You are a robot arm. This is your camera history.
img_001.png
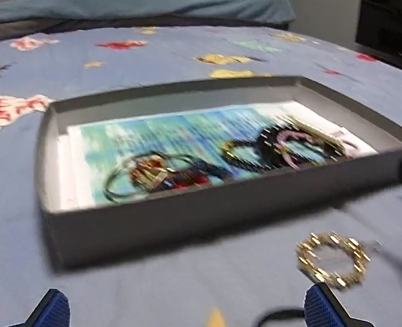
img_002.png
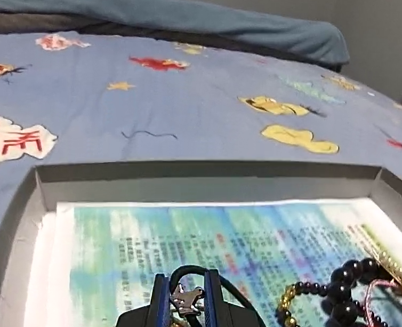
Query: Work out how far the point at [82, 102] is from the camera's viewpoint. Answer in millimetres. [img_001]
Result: 302 millimeters
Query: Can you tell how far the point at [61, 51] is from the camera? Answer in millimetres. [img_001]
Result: 696 millimeters
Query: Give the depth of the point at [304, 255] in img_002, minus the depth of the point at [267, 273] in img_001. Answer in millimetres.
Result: 43 millimeters
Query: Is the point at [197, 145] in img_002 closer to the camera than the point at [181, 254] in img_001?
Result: No
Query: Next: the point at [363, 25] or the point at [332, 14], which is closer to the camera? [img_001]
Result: The point at [363, 25]
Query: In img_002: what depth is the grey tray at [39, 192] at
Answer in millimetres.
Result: 194 millimeters
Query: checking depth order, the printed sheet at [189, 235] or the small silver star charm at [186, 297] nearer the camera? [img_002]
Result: The small silver star charm
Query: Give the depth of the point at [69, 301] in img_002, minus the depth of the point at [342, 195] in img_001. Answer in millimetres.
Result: -74 millimeters
